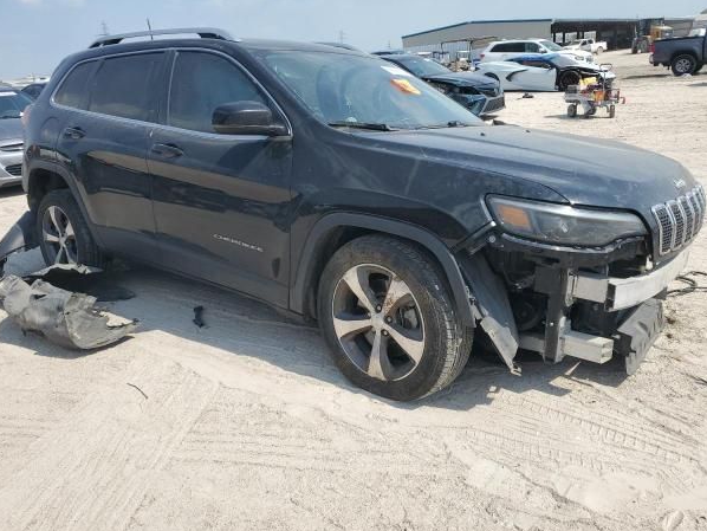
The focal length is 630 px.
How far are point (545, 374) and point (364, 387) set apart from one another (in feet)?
3.37

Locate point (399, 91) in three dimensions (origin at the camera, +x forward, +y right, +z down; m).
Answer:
(4.10, 0.29, -1.12)

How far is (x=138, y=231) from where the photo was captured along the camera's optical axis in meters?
4.39

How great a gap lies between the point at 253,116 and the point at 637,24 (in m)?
78.6

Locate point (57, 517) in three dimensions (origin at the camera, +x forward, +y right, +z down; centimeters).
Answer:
(258, -120, 102)

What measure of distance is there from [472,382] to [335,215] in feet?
3.90

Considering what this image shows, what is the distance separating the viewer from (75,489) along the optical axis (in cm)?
274

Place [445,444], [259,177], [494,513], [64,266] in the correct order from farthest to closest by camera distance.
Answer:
1. [64,266]
2. [259,177]
3. [445,444]
4. [494,513]

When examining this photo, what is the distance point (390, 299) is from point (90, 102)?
10.0 feet

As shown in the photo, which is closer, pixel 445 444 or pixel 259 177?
pixel 445 444

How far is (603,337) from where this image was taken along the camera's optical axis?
9.97 feet

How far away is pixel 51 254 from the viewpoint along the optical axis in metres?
5.34

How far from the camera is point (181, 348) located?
13.3ft

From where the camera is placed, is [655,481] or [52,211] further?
[52,211]

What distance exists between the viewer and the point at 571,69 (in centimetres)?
2083

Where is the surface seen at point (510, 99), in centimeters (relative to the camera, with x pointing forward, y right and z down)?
(2035, 503, -532)

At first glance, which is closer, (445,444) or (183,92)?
(445,444)

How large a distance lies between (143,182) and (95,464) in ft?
6.49

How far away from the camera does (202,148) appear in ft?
12.4

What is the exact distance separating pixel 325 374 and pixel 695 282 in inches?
117

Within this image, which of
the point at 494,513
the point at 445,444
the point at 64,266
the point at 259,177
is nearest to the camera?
the point at 494,513

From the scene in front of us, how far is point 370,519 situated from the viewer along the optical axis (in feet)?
8.19

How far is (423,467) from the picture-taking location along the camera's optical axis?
2.79 meters
